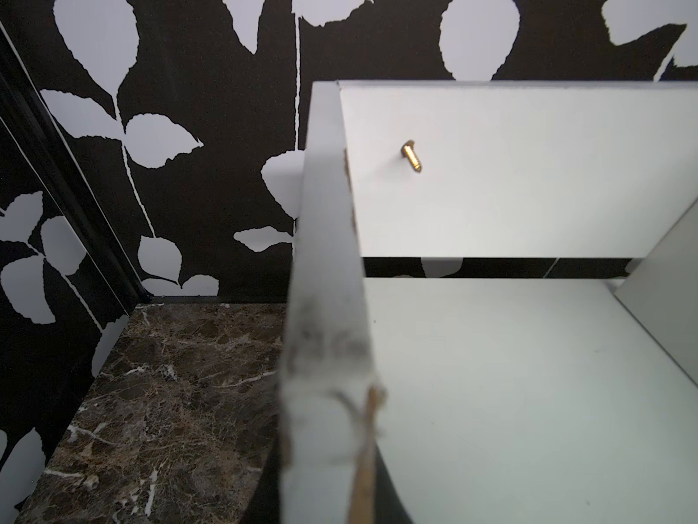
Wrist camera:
- Find the distance between the point at x=271, y=95 and the camera. (in cm) Digits only.
= 32.6
- depth of the point at x=230, y=205
(in cm) Digits only.
= 41.3
- Say how much deeper the point at x=285, y=260 sits than the point at x=470, y=349. (in cm) Digits only.
= 32.7
- What depth would a depth sensor at the camera report for the point at x=624, y=196 in cm? Digits only.
= 16.1
- Distance between the point at x=568, y=227 and the point at x=271, y=95 please
(in cm) Digits only.
= 30.6
- Which is further off, the point at x=568, y=227 or the point at x=586, y=118?
= point at x=568, y=227
